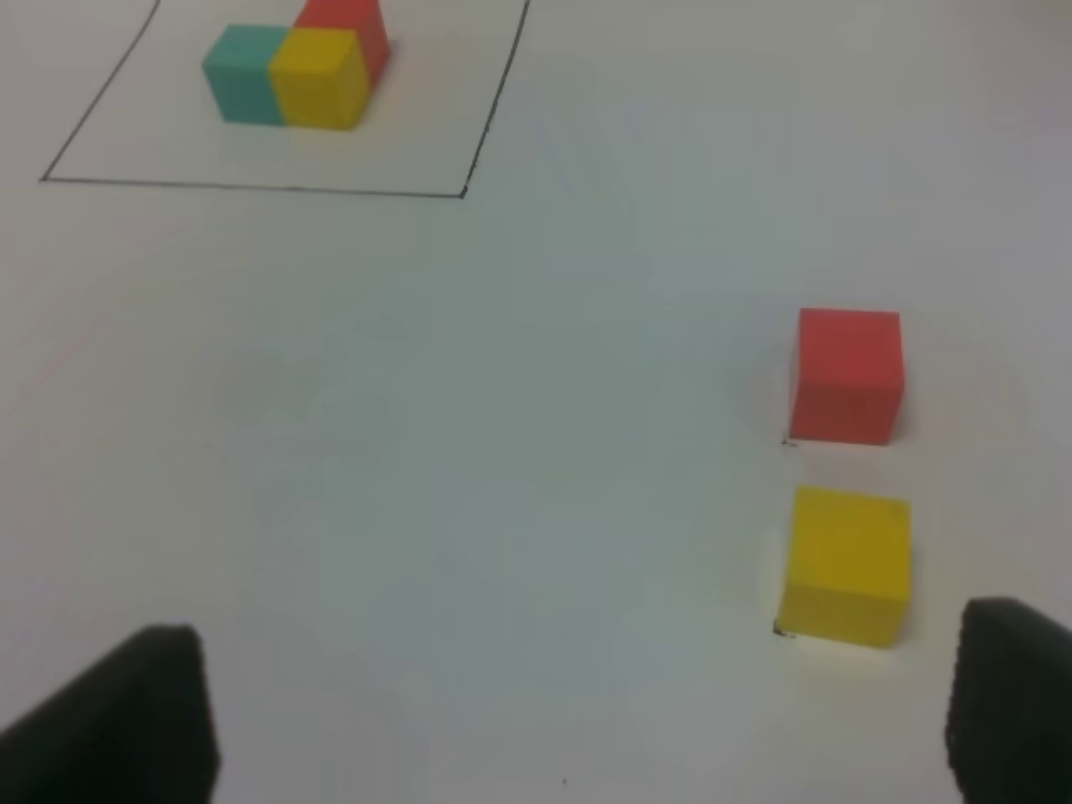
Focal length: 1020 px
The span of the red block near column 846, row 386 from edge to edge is 4.2 cm.
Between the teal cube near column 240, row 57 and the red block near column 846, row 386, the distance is 38.8 cm.
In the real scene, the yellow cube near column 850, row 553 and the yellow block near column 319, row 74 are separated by 39.1 cm, point to point.
